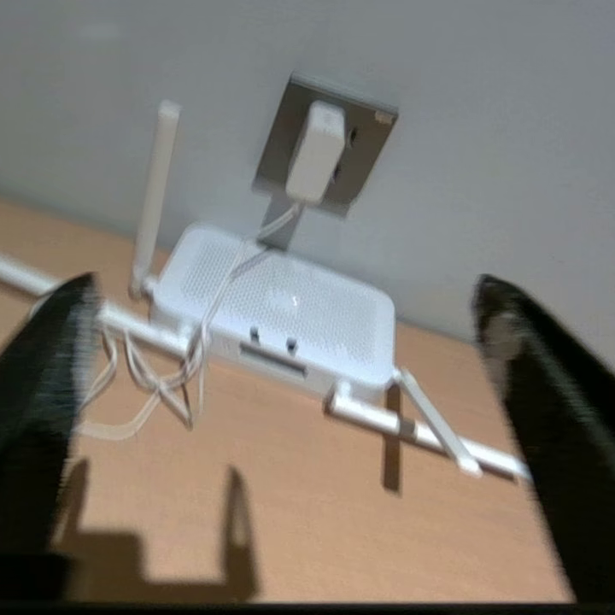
[request] What's the minimum gripper opening that fits around the adapter at (314, 151)?
[reply] 3.4 centimetres.
[request] The adapter at (314, 151) length?
[reply] 8.0 centimetres.
[request] what is distance of the adapter at (314, 151) to the camera
[reply] 43.3 centimetres.
